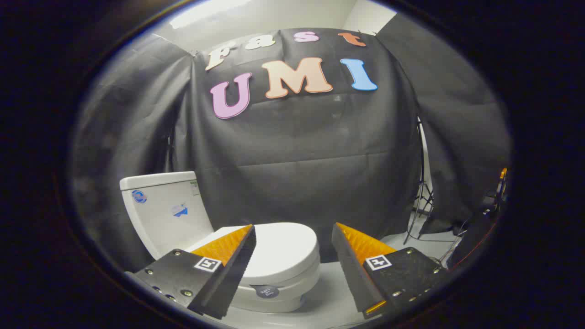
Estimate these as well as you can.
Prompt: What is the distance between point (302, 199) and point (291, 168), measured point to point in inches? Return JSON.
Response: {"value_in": 6.3}

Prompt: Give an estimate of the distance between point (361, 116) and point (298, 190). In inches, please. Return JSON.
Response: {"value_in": 19.0}

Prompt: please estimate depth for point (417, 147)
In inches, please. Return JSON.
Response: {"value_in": 23.9}

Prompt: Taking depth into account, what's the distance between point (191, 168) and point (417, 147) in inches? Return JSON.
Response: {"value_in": 48.4}

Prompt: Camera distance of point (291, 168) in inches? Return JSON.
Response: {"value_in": 24.8}

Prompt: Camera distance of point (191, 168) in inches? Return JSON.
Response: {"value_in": 25.9}

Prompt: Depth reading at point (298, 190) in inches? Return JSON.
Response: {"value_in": 24.8}

